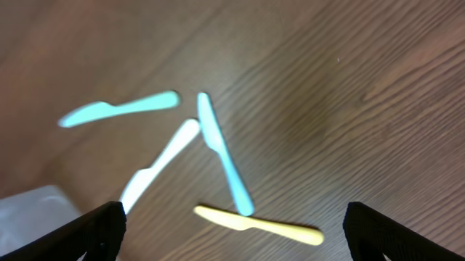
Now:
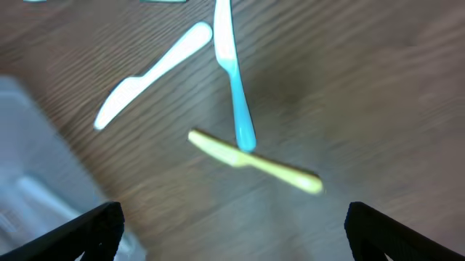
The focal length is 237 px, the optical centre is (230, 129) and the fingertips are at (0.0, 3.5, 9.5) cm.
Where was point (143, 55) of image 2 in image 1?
[150, 151]
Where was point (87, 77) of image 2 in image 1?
[110, 175]
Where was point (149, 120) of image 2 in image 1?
[161, 202]
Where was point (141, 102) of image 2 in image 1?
[153, 188]
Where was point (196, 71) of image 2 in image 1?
[193, 156]
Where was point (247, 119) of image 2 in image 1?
[241, 186]
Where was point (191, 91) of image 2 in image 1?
[191, 173]
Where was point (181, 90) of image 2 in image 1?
[183, 173]
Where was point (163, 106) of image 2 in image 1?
[171, 188]
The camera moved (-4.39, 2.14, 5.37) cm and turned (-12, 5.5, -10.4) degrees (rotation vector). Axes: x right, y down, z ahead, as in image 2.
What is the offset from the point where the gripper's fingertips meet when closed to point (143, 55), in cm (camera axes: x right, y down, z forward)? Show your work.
Same point in image 1: (150, 151)
Lens distortion: small
Without the rotation = (150, 151) rotated by (12, -5.5, 10.4) degrees = (125, 84)
Shift in y = 84 - 55 = 29 px
Pixels from centre = 84 - 129 = -45 px
Depth = (focal length · move down - pixels from centre · move ahead) / shift = (237 · 2.14 - (-45) · 5.37) / 29 = (507.18 - (-241.65)) / 29 = 748.83 / 29 = 25.8 cm
Right of the camera = (x - centre x) · depth / focal length = (143 - 230) · 25.8 / 237 = -9.5 cm
Down from the camera = (y - centre y) · depth / focal length = (55 - 129) · 25.8 / 237 = -8.1 cm
Offset = (right, down, depth) - fingertips = (-9.5, -8.1, 25.8) - (0.0, 3.5, 9.5) = (-9.5, -11.6, 16.3) cm
Between the fingers? no
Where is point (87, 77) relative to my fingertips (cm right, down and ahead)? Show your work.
Same point in image 1: (110, 175)
Lens distortion: small
Without the rotation = (110, 175) rotated by (12, -5.5, 10.4) degrees = (79, 101)
Shift in y = 101 - 77 = 24 px
Pixels from centre = 101 - 129 = -28 px
Depth = (focal length · move down - pixels from centre · move ahead) / shift = (237 · 2.14 - (-28) · 5.37) / 24 = (507.18 - (-150.36)) / 24 = 657.54 / 24 = 27.4 cm
Right of the camera ≈ -16.7 cm
Down from the camera ≈ -6.0 cm
Offset = (right, down, depth) - fingertips = (-16.7, -6.0, 27.4) - (0.0, 3.5, 9.5) = (-16.7, -9.5, 17.9) cm
Between the fingers? no
